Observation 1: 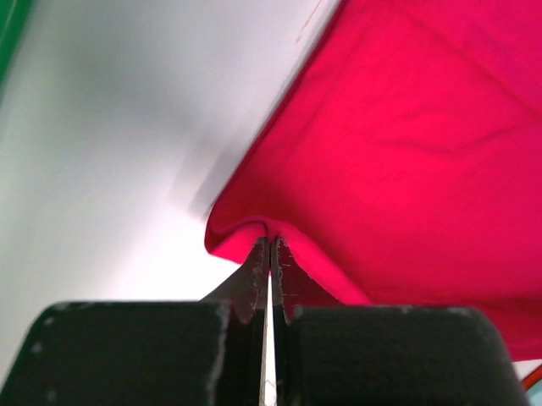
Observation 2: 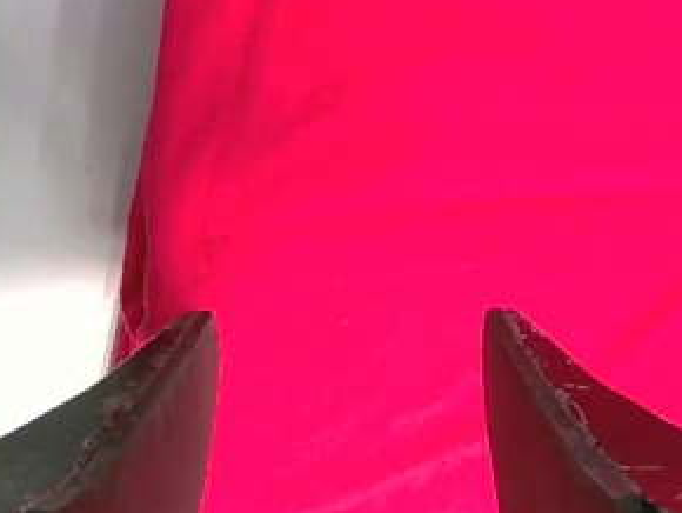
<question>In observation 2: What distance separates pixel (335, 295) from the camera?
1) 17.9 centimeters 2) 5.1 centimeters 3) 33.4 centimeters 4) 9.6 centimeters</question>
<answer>1) 17.9 centimeters</answer>
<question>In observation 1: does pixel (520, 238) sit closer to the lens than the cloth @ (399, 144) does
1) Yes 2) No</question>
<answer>2) No</answer>
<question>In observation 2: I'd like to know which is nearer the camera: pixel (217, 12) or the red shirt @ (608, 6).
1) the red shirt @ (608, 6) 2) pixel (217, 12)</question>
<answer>2) pixel (217, 12)</answer>
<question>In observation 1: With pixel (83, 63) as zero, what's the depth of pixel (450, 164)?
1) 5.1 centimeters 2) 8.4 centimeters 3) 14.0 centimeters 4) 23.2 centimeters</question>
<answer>2) 8.4 centimeters</answer>
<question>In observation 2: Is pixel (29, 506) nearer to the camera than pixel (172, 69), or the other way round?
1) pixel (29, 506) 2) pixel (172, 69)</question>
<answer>1) pixel (29, 506)</answer>
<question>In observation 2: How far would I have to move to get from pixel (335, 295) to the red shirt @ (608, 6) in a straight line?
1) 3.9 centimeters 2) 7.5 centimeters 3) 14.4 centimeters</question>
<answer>2) 7.5 centimeters</answer>
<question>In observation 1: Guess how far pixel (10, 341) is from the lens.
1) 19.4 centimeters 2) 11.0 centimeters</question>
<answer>1) 19.4 centimeters</answer>
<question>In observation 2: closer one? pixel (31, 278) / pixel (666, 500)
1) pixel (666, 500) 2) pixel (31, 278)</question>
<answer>1) pixel (666, 500)</answer>
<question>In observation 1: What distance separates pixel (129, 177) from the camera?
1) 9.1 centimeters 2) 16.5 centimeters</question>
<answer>2) 16.5 centimeters</answer>
